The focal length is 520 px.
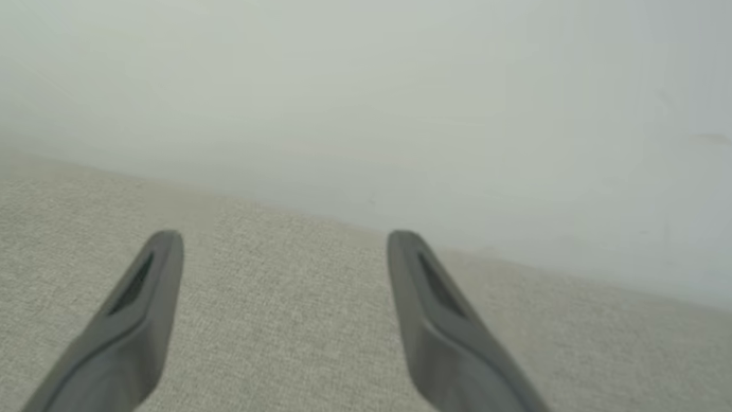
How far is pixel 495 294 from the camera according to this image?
1.146ft

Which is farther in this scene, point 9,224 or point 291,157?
point 291,157

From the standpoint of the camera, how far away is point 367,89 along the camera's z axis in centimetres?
50.2

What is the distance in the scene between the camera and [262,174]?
56.4 cm

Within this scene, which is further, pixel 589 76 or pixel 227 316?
pixel 589 76

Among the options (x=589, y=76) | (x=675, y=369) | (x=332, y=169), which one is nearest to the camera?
(x=675, y=369)

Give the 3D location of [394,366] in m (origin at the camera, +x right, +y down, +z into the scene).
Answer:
(0.014, 0.083, 0.271)

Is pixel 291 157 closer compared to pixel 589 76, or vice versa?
pixel 589 76

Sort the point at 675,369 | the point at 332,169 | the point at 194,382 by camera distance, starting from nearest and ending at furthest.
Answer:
the point at 194,382 → the point at 675,369 → the point at 332,169

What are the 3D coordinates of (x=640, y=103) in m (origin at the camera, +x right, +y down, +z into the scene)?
(0.227, -0.086, 0.474)

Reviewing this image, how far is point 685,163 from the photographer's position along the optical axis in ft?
1.612

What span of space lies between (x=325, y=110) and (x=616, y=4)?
25.5cm

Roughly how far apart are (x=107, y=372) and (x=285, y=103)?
1.546 feet

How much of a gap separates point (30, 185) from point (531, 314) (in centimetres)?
37.7

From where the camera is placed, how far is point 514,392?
7.5 centimetres

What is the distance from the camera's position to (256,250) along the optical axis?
1.130ft

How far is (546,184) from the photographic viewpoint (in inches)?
20.44

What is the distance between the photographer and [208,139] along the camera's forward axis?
55.5 cm

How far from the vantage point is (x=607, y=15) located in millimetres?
446

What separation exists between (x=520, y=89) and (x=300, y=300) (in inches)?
11.55

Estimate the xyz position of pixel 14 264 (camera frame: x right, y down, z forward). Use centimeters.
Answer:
(-21.4, 3.5, 28.4)

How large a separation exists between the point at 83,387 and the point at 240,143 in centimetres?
50.3

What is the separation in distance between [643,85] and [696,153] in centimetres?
7.8
